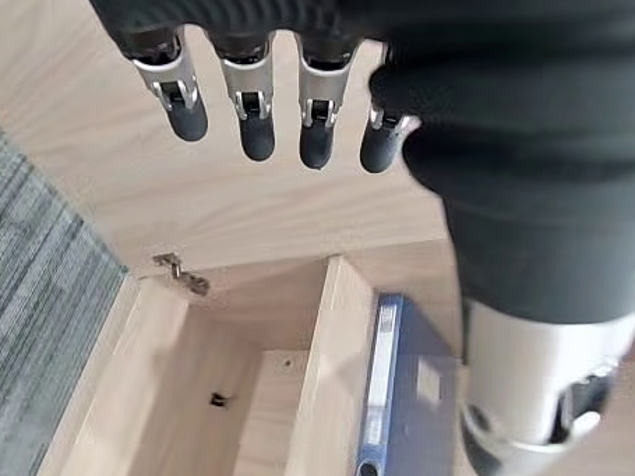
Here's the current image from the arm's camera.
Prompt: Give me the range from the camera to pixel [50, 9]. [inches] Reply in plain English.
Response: From the viewpoint of this photo, pixel [50, 9] is 17.0 in away.

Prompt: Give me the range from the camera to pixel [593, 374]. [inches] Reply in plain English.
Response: From the viewpoint of this photo, pixel [593, 374] is 3.0 in away.

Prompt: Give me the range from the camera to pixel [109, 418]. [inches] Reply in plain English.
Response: From the viewpoint of this photo, pixel [109, 418] is 24.6 in away.

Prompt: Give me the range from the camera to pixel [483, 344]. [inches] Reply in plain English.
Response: From the viewpoint of this photo, pixel [483, 344] is 3.2 in away.

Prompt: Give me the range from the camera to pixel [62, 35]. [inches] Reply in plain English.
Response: From the viewpoint of this photo, pixel [62, 35] is 17.6 in away.

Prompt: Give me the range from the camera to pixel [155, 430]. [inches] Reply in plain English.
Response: From the viewpoint of this photo, pixel [155, 430] is 26.7 in away.

